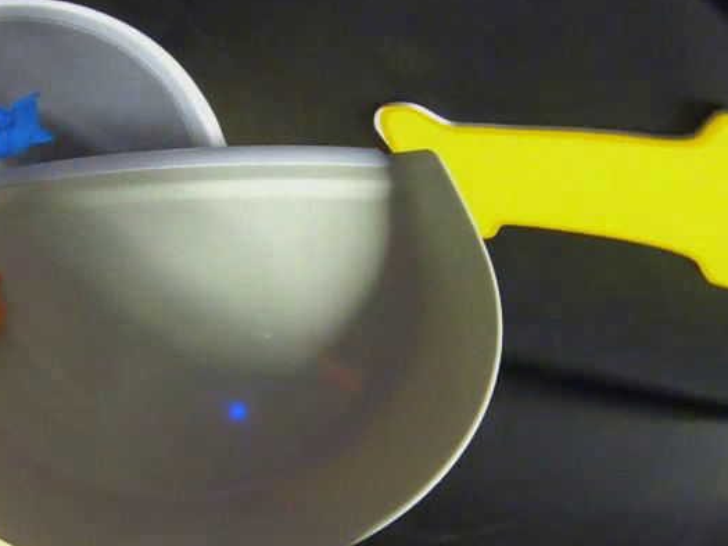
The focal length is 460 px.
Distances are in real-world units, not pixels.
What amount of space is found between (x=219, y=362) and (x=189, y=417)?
0.026m

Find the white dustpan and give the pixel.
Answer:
(185,355)

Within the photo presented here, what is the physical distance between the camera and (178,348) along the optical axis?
0.149 meters

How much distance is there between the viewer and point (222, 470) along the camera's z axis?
133mm

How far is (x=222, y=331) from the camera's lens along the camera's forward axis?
0.511 ft

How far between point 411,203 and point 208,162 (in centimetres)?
8.2

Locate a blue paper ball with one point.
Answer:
(4, 130)

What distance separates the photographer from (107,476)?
0.375 feet

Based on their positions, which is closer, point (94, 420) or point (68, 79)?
point (94, 420)

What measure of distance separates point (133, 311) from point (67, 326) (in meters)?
0.027

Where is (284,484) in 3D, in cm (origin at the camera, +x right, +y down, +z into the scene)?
(-2.2, 8.0, 13.2)

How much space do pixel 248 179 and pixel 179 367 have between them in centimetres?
8.5

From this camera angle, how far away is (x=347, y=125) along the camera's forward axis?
285mm

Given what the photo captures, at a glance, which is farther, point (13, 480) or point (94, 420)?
point (94, 420)

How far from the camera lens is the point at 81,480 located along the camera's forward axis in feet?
0.354

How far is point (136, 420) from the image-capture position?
0.132m

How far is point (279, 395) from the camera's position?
15.5cm

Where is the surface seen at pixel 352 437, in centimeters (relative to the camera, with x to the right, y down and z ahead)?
(-0.1, 6.4, 14.8)

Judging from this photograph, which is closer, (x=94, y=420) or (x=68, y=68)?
(x=94, y=420)
